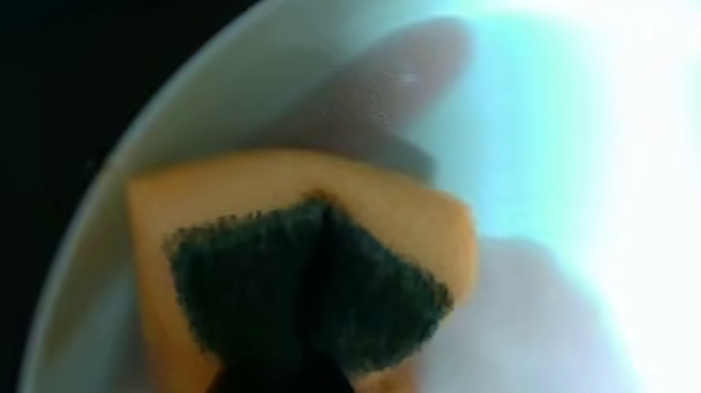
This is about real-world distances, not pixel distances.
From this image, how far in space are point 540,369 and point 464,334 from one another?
0.050ft

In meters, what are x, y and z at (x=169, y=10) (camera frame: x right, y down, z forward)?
(-0.035, -0.036, 0.112)

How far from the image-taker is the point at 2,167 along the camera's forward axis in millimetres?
106

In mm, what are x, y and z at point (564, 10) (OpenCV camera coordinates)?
(41, -36, 119)

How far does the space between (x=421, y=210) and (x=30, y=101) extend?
75mm

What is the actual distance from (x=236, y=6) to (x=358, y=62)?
2.8cm

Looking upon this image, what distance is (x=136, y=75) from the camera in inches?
4.37

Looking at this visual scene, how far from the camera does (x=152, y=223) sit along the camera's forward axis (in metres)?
0.086

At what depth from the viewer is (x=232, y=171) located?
89 mm

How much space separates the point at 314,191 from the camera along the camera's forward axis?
89 millimetres

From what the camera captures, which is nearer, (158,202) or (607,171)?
(158,202)

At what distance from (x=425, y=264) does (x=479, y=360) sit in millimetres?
27

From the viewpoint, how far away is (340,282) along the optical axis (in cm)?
8.9

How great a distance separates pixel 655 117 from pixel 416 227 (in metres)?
0.062

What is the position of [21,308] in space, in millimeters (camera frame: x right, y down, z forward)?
(-63, 22, 109)

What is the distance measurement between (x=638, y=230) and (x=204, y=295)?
8.1cm

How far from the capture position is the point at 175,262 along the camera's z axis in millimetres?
85

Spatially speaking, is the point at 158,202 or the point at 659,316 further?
the point at 659,316

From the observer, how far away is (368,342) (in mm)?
92

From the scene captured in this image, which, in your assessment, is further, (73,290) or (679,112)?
(679,112)

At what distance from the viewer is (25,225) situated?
0.108 meters
